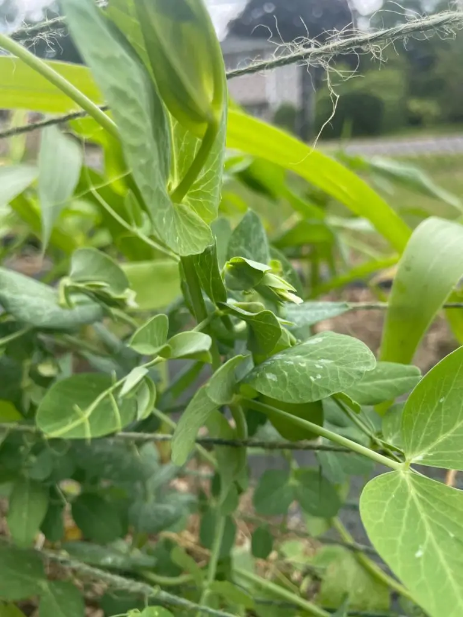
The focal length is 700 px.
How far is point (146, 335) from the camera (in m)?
0.303
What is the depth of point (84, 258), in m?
0.357
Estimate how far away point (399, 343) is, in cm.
38.6
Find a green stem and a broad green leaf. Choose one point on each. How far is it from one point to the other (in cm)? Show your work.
Green stem: at (328, 435), depth ≈ 29.6 cm
Broad green leaf: at (315, 172), depth ≈ 47.4 cm
Difference across the image ≈ 14.6 cm
Depth difference = 47.4 - 29.6 = 17.8 cm
Total distance = √(difference across the image² + depth difference²) = √(14.6² + 17.8²) = 23.0 cm
